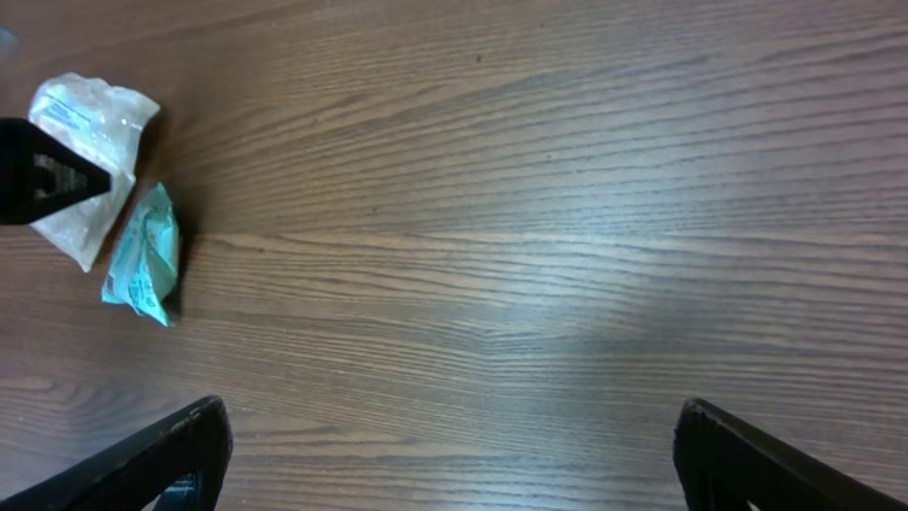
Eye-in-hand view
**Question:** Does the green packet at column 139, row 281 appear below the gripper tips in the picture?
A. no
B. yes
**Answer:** A

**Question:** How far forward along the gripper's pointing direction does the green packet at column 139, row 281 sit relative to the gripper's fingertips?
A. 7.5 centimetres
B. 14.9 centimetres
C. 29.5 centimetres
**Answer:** C

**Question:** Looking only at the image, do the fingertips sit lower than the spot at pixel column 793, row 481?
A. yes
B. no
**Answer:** B

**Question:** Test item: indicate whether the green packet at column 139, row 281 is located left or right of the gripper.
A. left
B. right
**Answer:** A

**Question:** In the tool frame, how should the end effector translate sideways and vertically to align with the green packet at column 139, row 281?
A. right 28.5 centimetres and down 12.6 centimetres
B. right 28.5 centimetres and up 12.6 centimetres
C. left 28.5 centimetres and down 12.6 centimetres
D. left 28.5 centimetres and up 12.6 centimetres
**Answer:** C

